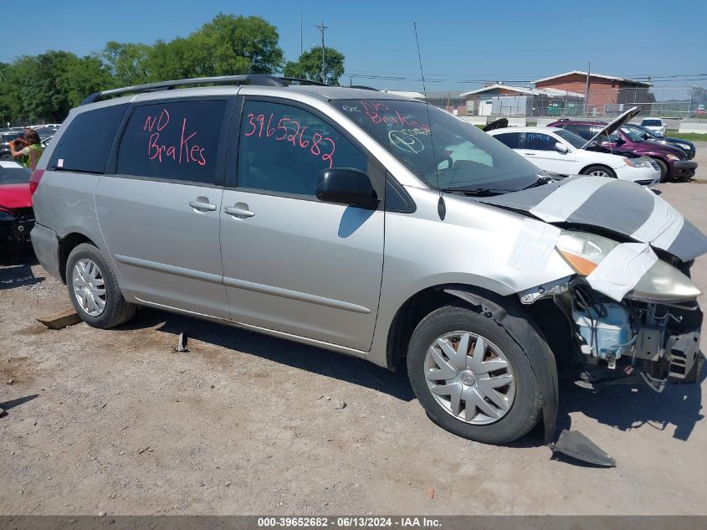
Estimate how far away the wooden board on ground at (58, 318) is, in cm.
531.2
